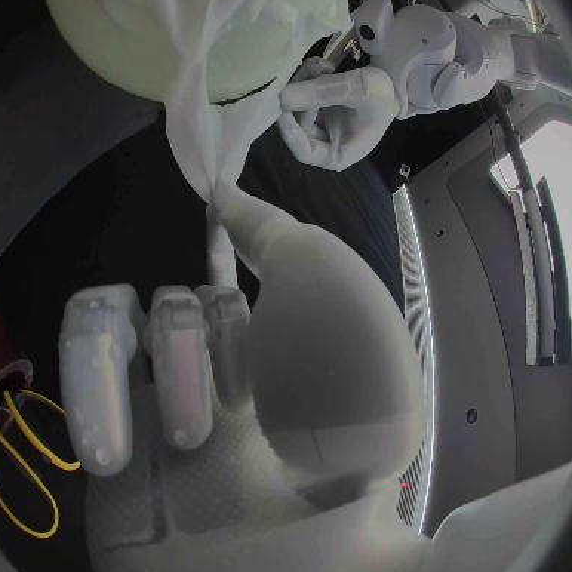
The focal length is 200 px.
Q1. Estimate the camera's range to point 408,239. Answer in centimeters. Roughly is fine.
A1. about 190 centimeters

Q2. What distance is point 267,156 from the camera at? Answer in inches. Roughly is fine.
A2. about 33 inches

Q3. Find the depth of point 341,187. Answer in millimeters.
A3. about 1278 millimeters

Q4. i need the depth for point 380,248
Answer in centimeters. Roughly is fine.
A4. about 148 centimeters

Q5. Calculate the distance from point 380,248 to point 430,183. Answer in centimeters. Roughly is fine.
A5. about 136 centimeters

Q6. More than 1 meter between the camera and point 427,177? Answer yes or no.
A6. yes

